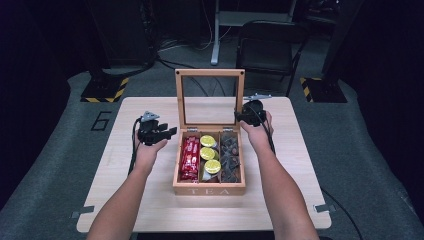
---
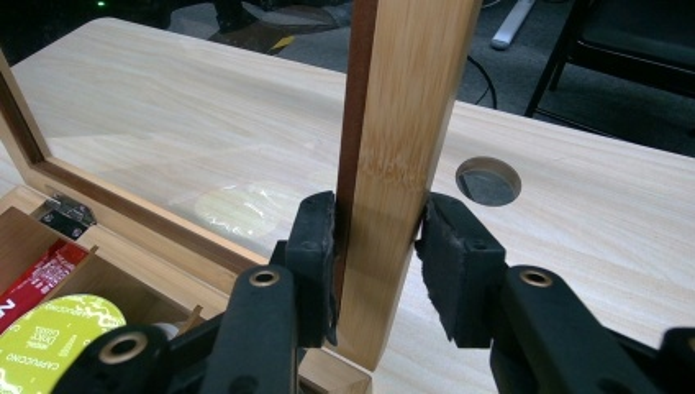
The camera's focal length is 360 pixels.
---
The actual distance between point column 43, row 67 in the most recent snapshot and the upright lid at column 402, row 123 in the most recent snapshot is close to 523 millimetres.
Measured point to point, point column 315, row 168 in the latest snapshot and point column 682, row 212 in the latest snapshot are 273 millimetres apart.
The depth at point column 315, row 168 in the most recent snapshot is 300 millimetres.
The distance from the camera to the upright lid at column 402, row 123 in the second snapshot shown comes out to 74 millimetres.
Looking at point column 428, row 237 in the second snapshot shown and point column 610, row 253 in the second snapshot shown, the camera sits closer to point column 428, row 237 in the second snapshot shown.
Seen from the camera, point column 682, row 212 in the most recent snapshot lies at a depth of 253 millimetres.
